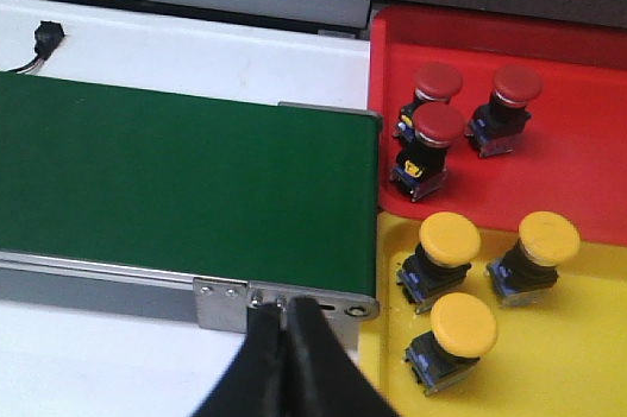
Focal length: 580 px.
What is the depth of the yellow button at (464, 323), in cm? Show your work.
Physical span ≈ 3.7 cm
Edges: (464, 292), (464, 357)
Span in the image = 357 - 292 = 65 px
Distance = focal length * physical span / span in the image = 580 * 3.7 / 65 = 33.0 cm
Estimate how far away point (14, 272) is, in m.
0.42
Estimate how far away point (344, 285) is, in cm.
35.4
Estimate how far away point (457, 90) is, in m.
0.45
